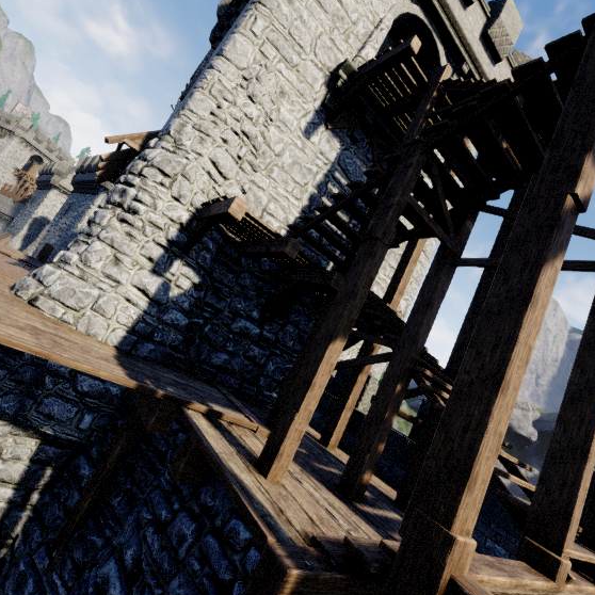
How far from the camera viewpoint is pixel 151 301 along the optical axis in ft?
23.6

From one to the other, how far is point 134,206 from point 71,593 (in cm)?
642

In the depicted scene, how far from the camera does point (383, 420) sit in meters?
5.25

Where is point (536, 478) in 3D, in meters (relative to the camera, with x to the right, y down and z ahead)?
(46.12, 34.61, 67.21)

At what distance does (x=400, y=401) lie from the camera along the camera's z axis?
5413 mm

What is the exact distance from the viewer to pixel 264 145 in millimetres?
8805

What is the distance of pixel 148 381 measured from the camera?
217 inches

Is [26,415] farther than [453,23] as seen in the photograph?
No

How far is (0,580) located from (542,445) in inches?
3631

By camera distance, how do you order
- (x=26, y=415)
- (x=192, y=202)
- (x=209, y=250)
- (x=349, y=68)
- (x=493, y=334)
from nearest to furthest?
1. (x=493, y=334)
2. (x=26, y=415)
3. (x=192, y=202)
4. (x=209, y=250)
5. (x=349, y=68)

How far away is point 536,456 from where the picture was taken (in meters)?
74.6

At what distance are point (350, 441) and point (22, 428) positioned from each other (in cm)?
682

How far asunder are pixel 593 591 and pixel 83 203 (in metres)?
38.5

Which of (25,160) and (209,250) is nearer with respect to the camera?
(209,250)

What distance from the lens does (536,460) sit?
244 ft

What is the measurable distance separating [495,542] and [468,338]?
3316 millimetres

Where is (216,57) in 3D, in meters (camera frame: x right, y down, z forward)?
(-1.98, -5.93, 8.15)

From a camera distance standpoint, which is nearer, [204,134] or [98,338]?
[98,338]

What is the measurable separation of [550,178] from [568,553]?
347 cm

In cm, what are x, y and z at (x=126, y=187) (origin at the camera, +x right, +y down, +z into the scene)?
(-366, -237, 720)

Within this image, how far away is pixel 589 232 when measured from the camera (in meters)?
4.28

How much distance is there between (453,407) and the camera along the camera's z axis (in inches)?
98.1

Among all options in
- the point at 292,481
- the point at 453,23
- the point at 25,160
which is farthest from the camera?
the point at 25,160
